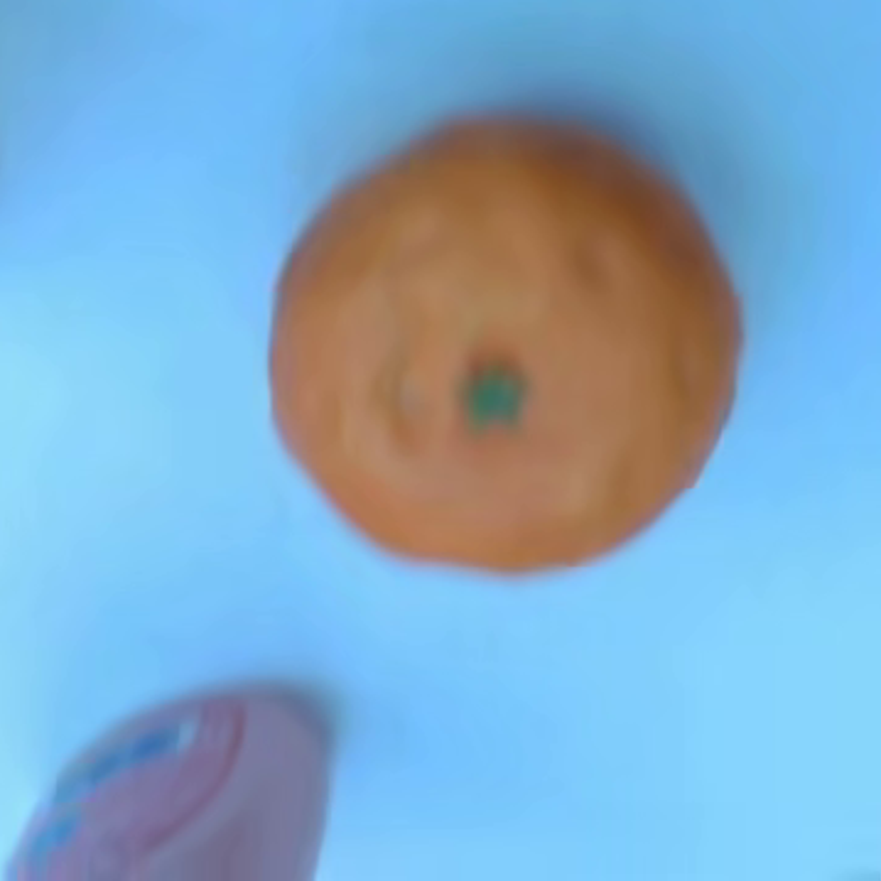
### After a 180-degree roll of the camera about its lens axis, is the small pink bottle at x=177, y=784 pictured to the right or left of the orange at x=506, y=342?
Right

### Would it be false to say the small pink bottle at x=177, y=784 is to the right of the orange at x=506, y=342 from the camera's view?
Yes

